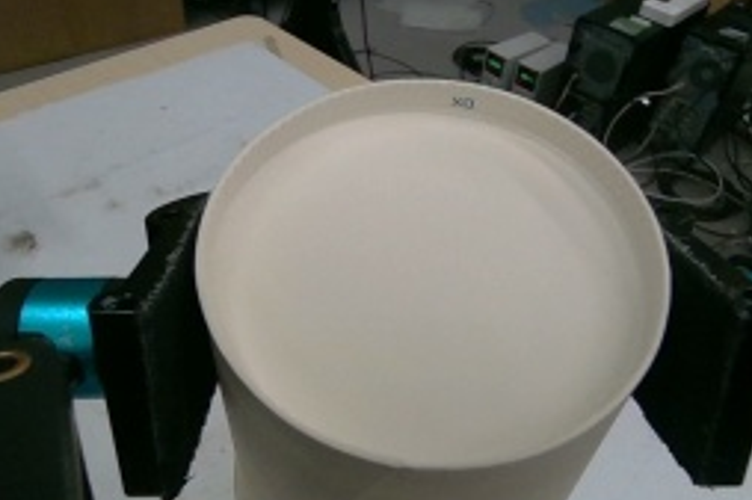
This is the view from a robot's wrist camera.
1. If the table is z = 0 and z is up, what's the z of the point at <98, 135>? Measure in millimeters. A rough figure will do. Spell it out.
Zero millimetres
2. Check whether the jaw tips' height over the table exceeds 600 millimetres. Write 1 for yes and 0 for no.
0
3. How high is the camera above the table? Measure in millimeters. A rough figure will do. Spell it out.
Three hundred forty-eight millimetres
